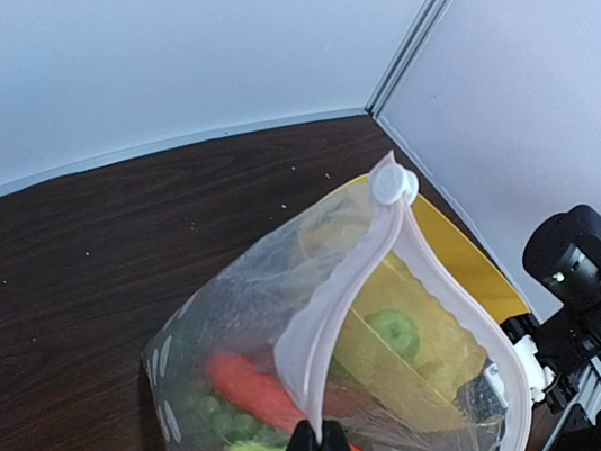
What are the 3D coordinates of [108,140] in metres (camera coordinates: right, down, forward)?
(-0.281, -0.126, 0.497)

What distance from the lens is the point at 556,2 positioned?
1.488ft

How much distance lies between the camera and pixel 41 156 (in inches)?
17.28

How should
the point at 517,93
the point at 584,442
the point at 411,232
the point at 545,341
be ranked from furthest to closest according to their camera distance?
the point at 517,93, the point at 584,442, the point at 545,341, the point at 411,232

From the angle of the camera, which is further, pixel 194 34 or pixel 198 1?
pixel 194 34

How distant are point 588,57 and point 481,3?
22.0 centimetres

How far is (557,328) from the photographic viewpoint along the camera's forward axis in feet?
0.869

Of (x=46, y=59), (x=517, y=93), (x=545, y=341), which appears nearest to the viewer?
(x=545, y=341)

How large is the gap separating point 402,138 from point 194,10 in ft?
1.683

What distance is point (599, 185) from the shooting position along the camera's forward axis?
0.491 meters

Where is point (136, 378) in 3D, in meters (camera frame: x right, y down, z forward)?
(-0.172, 0.157, 0.347)

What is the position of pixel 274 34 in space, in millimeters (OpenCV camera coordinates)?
(-42, -289, 522)

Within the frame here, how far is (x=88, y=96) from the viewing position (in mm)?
424

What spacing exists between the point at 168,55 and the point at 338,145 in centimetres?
34.7

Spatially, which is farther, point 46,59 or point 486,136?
point 486,136

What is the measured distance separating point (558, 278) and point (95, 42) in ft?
1.720

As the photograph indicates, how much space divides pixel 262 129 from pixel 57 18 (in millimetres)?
386

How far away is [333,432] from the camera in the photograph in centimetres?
8.0

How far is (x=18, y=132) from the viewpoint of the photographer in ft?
1.276

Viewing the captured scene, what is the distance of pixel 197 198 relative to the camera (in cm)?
50.9

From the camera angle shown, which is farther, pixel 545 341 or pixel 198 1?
pixel 198 1

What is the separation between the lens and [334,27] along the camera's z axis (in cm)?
57.5

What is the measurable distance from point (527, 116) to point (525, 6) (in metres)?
0.200
